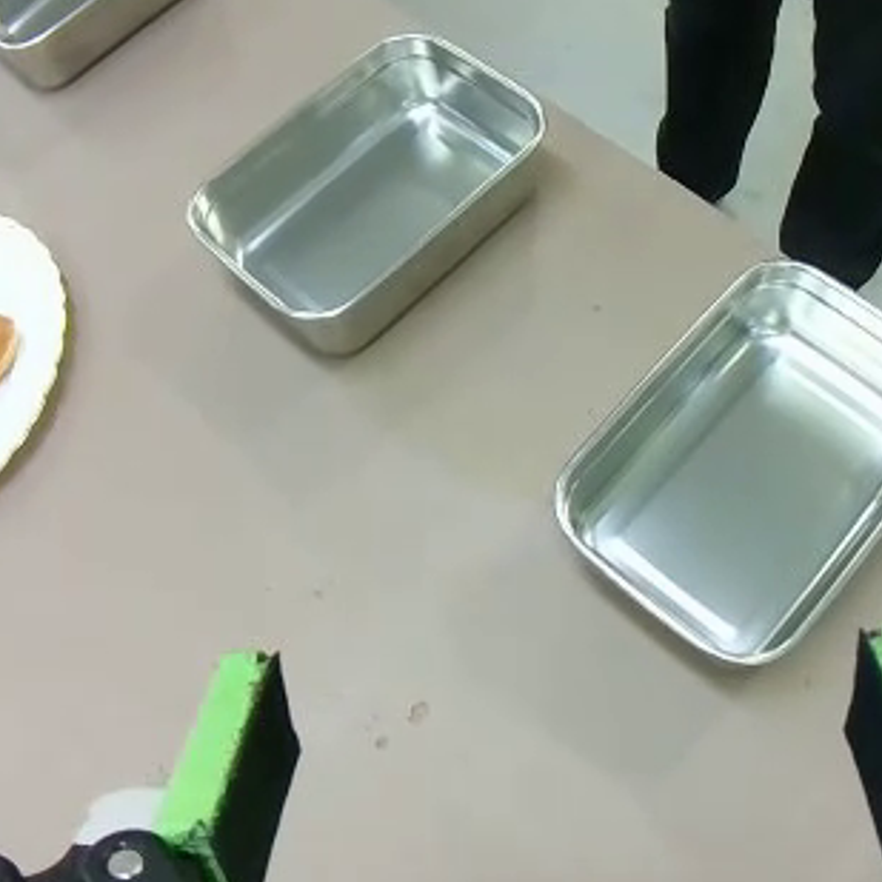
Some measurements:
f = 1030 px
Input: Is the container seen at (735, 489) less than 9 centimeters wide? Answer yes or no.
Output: no
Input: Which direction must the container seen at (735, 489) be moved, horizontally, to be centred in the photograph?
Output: left
